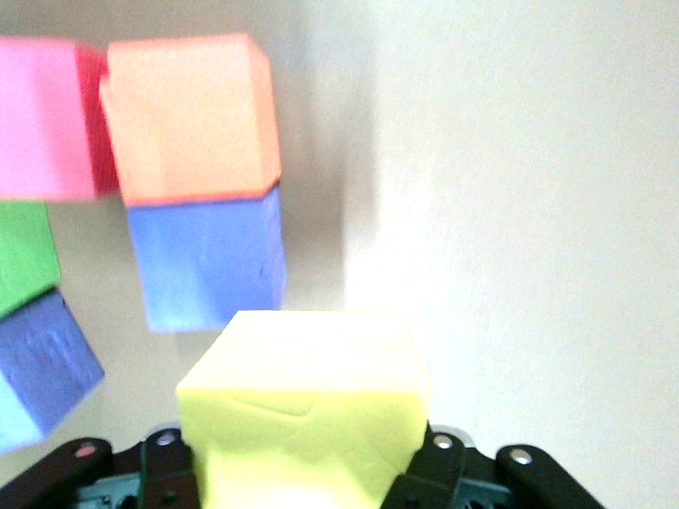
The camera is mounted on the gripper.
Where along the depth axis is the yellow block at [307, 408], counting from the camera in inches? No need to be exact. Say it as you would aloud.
Four inches
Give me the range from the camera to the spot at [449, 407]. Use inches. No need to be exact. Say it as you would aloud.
Eleven inches
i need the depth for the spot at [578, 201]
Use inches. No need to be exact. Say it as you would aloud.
Nine inches
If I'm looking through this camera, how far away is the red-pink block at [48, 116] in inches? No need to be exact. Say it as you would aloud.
Six inches
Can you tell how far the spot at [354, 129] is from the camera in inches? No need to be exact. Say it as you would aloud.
Nine inches
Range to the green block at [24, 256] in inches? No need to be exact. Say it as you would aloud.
Eight inches
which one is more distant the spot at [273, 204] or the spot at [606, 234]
The spot at [606, 234]
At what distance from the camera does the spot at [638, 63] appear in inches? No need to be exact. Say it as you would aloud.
Nine inches
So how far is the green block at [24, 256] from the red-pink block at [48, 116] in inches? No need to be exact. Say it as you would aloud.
Four inches
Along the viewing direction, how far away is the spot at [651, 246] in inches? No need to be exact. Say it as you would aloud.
Ten inches
